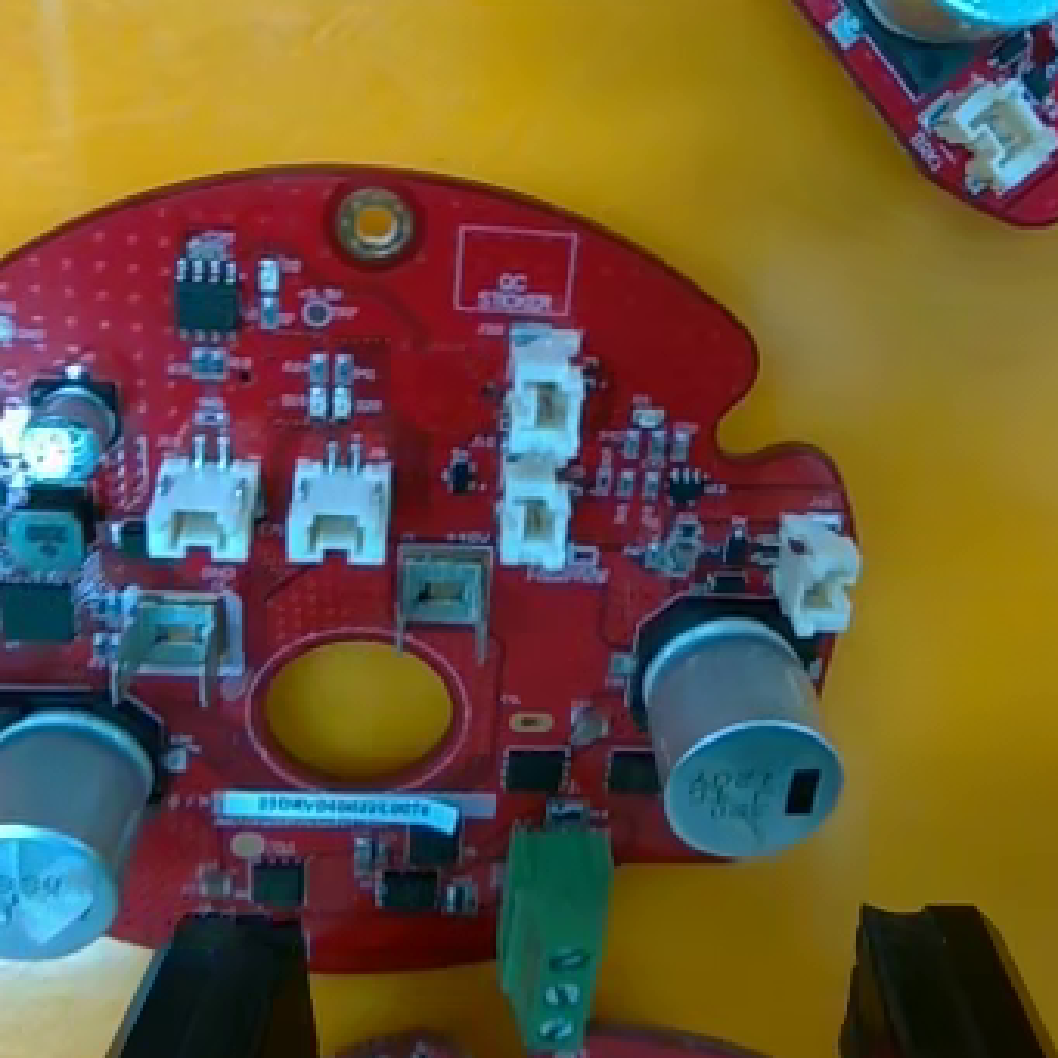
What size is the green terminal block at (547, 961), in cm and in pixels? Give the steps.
Actual size ≈ 2.1 cm
Edges: (537, 1050), (564, 829)
Size in pixels = √((564 - 537)² + (1050 - 829)²) = 223 px
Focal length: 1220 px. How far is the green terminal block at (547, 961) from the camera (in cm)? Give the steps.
Depth = focal length · actual size / size in pixels = 1220 · 2.1 / 223 = 11.5 cm
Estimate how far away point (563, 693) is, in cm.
11.9
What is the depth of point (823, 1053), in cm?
14.8
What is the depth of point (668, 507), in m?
0.111
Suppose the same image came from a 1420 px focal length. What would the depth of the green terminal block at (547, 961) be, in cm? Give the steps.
Depth = focal length · actual size / size in pixels = 1420 · 2.1 / 223 = 13.4 cm
